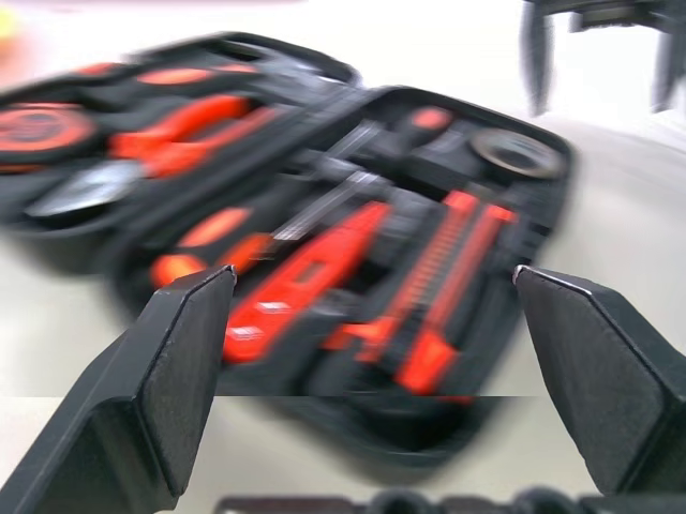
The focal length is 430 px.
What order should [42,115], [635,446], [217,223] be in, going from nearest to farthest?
1. [635,446]
2. [217,223]
3. [42,115]

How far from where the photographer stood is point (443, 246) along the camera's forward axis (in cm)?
18.6

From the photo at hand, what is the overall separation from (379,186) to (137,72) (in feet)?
0.585

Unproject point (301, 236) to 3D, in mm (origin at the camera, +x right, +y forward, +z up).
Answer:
(-18, 188, 10)

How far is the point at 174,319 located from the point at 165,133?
0.578 ft

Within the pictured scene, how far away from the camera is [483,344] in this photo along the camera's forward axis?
149 millimetres

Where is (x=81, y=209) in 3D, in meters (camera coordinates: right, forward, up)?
(-0.107, 0.173, 0.020)

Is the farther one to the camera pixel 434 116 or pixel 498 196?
pixel 434 116

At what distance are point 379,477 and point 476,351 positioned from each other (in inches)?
2.04

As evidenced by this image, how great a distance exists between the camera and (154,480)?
6.5cm

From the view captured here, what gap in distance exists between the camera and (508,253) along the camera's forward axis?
18.0 cm

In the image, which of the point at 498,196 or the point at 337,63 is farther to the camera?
the point at 337,63

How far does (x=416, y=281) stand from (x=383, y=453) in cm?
6.9

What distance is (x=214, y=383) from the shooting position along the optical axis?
91mm

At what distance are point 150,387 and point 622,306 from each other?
0.078 m

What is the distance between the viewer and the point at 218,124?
0.241 m

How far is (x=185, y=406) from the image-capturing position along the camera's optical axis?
0.072m

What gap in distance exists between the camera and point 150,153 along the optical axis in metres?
0.207

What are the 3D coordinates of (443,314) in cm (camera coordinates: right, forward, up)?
(3.7, 15.8, -2.1)

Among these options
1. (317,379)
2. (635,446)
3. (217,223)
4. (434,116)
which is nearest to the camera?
(635,446)

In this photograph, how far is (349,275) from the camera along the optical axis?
0.176m

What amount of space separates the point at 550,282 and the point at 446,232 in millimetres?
104

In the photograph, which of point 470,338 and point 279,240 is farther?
point 279,240
